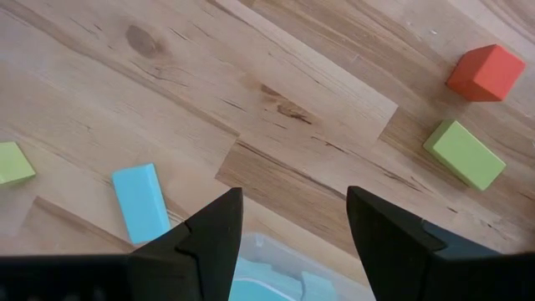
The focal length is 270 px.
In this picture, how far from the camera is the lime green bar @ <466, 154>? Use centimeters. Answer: About 21.9 centimeters.
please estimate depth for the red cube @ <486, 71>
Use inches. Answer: Looks like 7.7 inches.
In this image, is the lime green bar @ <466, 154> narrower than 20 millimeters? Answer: no
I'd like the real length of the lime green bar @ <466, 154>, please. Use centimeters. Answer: I'd put the lime green bar @ <466, 154> at 6.4 centimeters.
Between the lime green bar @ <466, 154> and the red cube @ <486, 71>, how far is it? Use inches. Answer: Looks like 2.6 inches.
